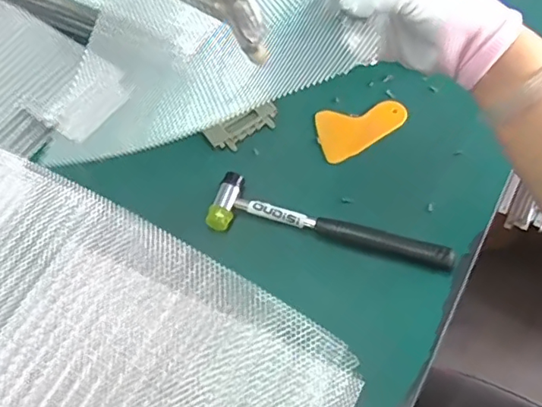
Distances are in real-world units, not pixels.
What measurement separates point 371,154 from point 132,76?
0.957 feet

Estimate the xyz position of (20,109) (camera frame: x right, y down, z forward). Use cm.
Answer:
(-27.8, -10.4, 62.0)

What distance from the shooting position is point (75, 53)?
2.110ft

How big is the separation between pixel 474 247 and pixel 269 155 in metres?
0.24

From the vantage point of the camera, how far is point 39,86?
24.78 inches

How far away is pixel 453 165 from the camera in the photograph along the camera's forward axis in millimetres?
606

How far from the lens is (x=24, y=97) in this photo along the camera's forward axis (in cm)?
62.5

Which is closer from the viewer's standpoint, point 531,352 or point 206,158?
point 206,158

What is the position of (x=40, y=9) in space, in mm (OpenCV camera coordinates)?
(-308, -259, 747)

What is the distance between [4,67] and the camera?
649 millimetres

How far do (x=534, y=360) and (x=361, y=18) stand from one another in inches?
39.64

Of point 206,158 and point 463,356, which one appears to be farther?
point 463,356

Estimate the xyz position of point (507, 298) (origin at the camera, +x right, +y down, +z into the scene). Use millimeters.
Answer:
(512, 205, 1211)

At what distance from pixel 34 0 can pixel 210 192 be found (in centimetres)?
36.6

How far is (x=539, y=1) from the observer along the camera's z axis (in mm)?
796

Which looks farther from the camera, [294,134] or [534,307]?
[534,307]

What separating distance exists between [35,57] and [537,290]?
41.76 inches

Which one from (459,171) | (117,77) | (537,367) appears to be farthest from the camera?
(537,367)

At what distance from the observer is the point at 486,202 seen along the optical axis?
591 millimetres

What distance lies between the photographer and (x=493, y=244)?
1.20 meters

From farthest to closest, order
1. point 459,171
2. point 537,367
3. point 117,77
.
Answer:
point 537,367, point 117,77, point 459,171

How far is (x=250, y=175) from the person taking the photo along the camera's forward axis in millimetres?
618

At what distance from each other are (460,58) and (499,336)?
947 mm
